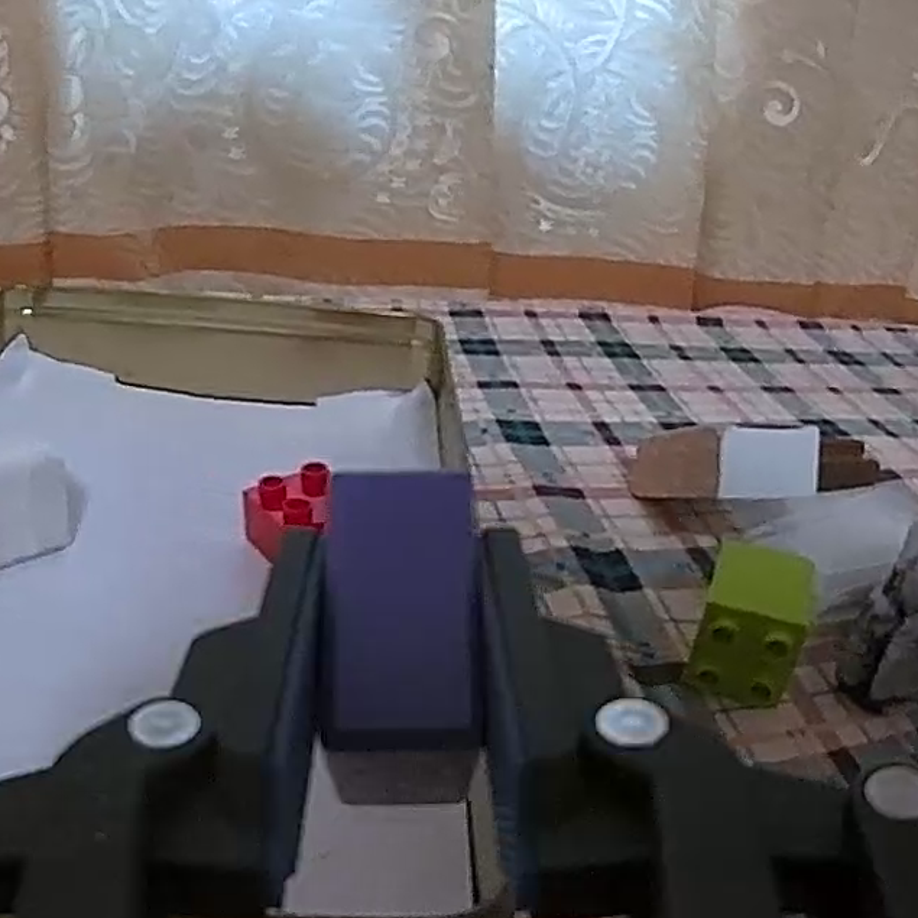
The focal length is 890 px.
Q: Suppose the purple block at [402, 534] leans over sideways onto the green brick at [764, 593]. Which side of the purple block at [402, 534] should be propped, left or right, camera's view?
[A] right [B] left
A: A
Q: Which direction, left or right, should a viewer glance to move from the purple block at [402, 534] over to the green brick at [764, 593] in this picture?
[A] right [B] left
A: A
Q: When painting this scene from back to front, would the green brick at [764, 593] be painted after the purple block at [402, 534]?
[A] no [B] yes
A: A
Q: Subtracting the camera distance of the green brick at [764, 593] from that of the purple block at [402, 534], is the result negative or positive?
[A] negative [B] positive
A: A
